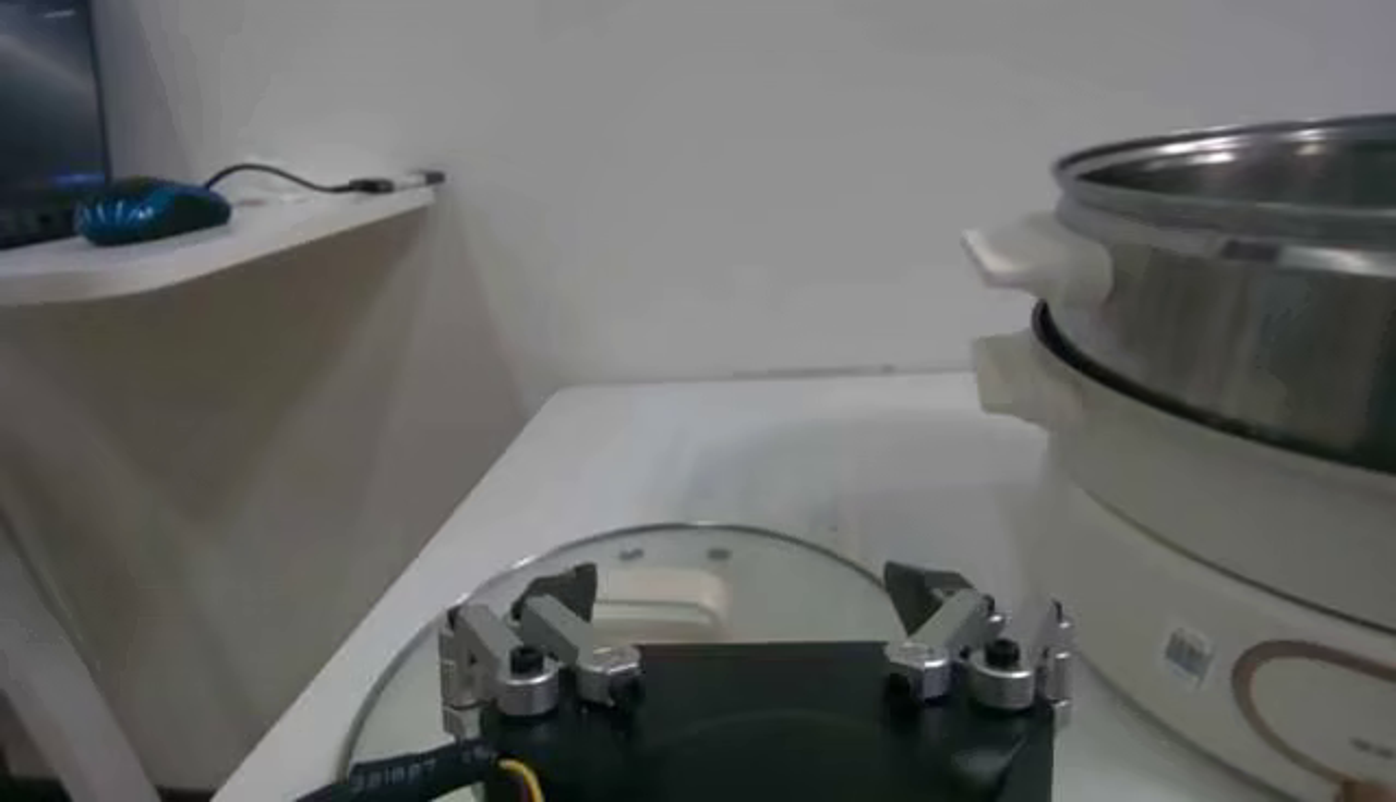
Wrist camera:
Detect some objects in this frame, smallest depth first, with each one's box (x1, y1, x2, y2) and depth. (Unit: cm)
- stainless steel steamer pot: [964, 116, 1396, 473]; 21.7 cm
- white electric cooker: [975, 307, 1396, 802]; 25.0 cm
- white wall shelf: [0, 187, 436, 307]; 38.4 cm
- blue computer mouse: [76, 177, 231, 246]; 44.7 cm

